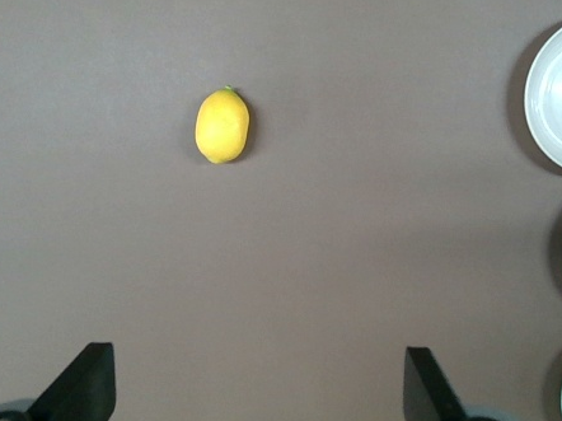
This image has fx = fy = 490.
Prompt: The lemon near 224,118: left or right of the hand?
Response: left

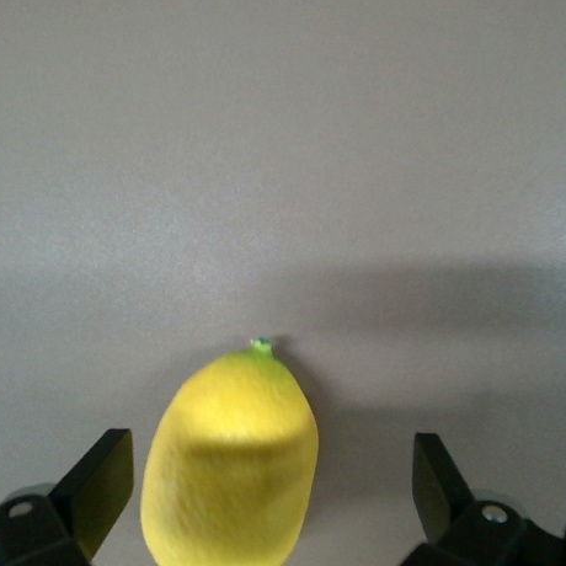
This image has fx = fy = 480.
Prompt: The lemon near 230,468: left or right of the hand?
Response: left

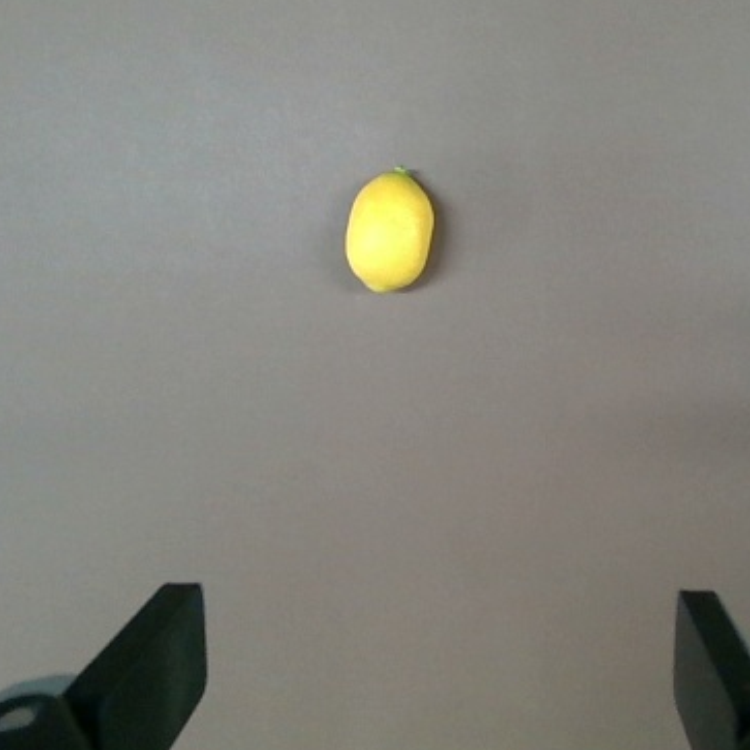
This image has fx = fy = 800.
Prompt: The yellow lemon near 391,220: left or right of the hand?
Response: left

